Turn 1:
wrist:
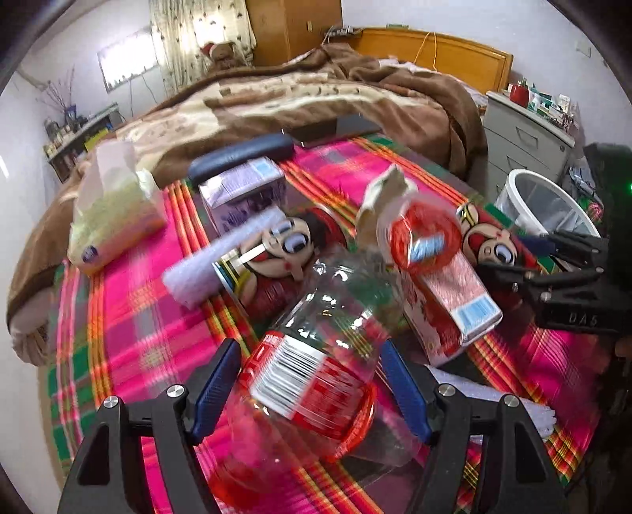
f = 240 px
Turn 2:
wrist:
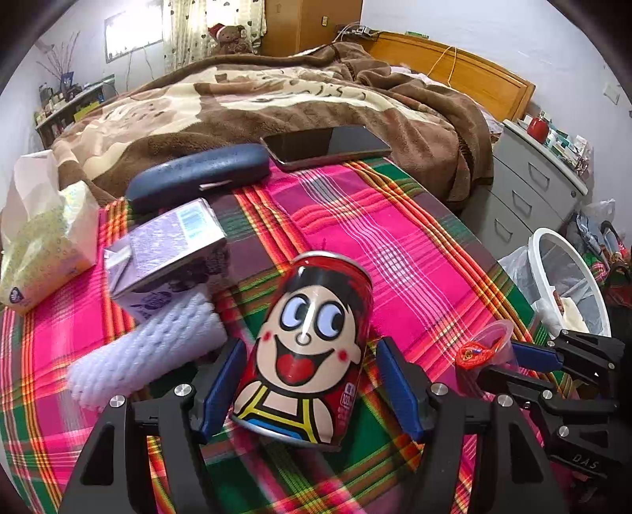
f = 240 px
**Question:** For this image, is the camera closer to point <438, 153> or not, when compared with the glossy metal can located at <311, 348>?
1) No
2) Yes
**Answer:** 1

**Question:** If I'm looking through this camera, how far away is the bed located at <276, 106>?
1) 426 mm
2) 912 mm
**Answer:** 1

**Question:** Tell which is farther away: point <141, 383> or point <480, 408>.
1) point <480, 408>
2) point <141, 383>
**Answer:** 2

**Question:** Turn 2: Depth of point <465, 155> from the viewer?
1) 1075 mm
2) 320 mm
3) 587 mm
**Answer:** 3

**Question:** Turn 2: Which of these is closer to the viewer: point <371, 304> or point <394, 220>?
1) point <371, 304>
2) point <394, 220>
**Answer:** 1

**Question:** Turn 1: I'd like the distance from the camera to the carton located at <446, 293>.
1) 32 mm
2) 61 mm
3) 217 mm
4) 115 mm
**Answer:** 4

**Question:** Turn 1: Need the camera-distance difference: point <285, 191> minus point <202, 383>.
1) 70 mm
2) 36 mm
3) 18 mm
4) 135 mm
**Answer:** 4

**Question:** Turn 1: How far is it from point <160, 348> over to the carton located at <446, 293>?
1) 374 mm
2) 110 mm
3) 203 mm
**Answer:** 3

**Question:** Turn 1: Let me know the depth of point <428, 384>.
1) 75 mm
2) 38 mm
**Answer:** 1

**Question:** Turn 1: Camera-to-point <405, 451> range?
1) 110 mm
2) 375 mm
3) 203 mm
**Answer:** 1

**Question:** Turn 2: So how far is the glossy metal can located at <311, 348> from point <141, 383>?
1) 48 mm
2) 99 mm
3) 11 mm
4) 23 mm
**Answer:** 2

